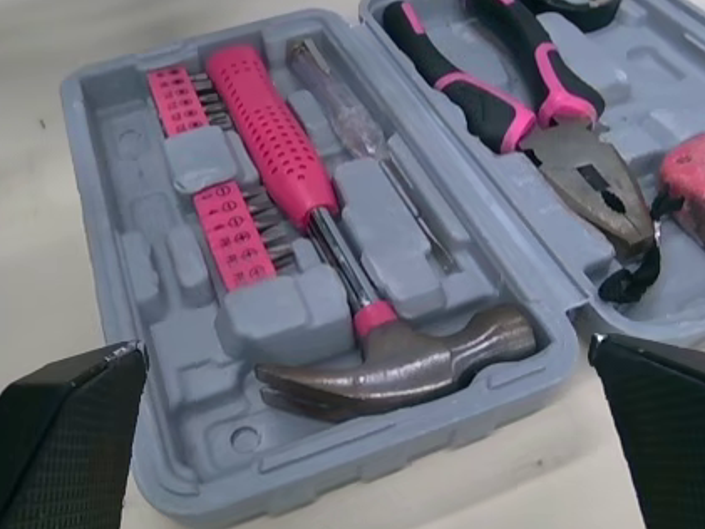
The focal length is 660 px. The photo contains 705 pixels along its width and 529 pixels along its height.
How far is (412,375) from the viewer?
0.183 metres

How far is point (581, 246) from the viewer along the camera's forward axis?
0.211 metres

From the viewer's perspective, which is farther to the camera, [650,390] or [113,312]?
[113,312]

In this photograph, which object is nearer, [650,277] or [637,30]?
[650,277]

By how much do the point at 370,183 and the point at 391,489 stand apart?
107mm

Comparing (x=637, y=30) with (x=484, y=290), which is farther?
(x=637, y=30)

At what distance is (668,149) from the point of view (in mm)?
240

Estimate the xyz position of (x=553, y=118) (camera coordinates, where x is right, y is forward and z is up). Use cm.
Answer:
(7.3, 25.0, 5.3)

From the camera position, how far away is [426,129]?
9.65 inches

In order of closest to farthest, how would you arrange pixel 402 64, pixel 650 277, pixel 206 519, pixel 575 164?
1. pixel 206 519
2. pixel 650 277
3. pixel 575 164
4. pixel 402 64

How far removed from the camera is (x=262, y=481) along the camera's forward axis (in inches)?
6.32

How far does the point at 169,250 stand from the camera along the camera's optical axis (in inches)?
8.47

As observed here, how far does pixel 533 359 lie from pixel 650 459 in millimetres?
95

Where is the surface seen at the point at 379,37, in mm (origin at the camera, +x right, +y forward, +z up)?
(11, 289, 97)

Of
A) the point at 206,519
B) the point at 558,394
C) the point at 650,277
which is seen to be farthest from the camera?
the point at 650,277

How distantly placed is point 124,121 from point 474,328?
0.167m

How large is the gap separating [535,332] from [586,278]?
24 millimetres

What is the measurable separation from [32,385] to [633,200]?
0.200 metres

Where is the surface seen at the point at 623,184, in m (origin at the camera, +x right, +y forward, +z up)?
(0.090, 0.227, 0.026)

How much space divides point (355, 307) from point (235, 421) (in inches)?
1.97

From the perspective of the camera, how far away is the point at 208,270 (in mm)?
216

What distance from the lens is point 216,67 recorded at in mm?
279

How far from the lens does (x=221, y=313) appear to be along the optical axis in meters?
0.197
